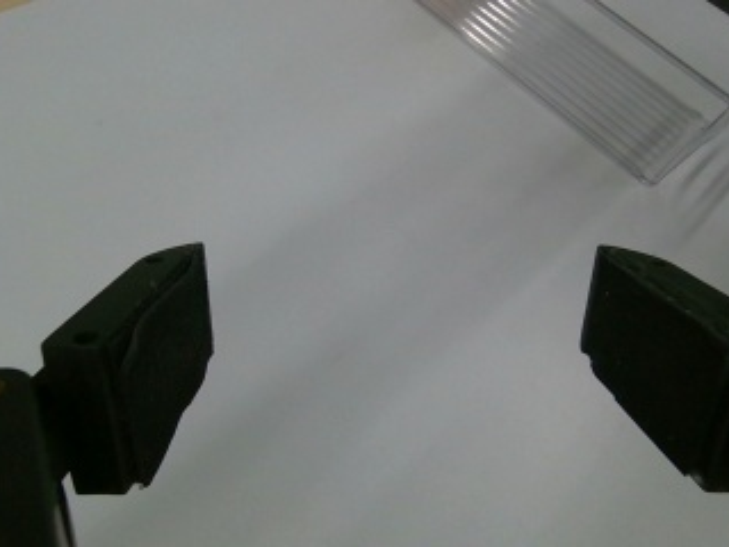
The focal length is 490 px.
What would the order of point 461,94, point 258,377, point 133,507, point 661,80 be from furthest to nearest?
point 661,80, point 461,94, point 258,377, point 133,507

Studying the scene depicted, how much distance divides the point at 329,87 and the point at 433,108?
6.9cm

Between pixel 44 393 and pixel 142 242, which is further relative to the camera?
pixel 142 242

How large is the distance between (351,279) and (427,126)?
0.399 feet

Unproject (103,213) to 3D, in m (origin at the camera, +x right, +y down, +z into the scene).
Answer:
(-0.133, -0.031, 0.251)

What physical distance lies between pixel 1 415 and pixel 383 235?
0.222m

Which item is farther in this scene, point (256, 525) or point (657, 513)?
point (657, 513)

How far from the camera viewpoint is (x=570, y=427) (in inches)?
9.47

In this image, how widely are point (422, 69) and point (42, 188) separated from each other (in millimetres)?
243

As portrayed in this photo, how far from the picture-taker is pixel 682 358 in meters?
0.076

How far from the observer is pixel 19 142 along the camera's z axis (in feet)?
0.857

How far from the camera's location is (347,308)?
250mm

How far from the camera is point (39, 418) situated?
0.203 feet

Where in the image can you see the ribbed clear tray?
(613, 92)

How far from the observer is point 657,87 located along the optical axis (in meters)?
0.368

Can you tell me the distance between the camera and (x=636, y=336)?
0.086 m

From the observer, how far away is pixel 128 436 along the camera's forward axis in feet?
0.234

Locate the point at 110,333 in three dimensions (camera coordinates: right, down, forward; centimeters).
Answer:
(-3.6, 0.8, 6.9)
